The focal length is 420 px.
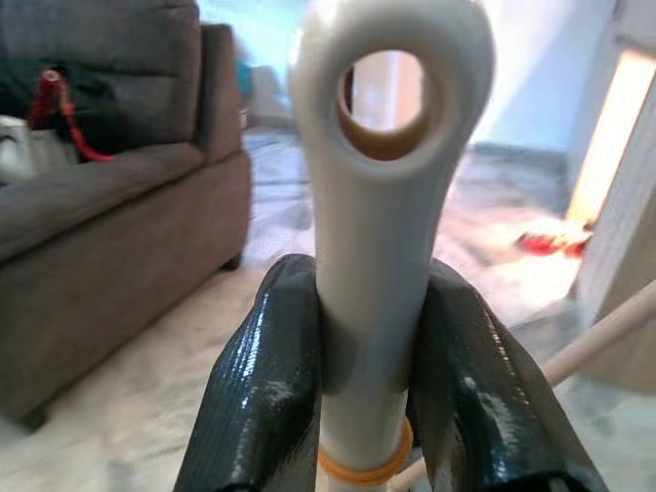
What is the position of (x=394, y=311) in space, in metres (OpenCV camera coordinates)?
(0.011, 0.012, 0.070)

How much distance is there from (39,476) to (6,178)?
742 millimetres

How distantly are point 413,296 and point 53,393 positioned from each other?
1153 mm

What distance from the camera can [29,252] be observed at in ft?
2.712

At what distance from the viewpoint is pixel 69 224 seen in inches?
34.11

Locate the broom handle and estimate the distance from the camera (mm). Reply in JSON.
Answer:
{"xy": [381, 204], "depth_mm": 61}

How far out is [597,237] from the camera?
1270 millimetres

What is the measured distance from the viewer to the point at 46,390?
921 millimetres

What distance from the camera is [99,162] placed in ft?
3.198

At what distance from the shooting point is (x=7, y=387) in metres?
0.854

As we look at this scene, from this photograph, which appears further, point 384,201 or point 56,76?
point 56,76

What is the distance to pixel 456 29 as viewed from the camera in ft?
0.221

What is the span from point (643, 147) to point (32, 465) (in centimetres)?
161.8

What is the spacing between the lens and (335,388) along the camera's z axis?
0.271 feet

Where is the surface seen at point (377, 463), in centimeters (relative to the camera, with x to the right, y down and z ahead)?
(1.1, 5.4, 9.8)

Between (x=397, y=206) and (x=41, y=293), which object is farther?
(x=41, y=293)

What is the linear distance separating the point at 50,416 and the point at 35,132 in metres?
0.693
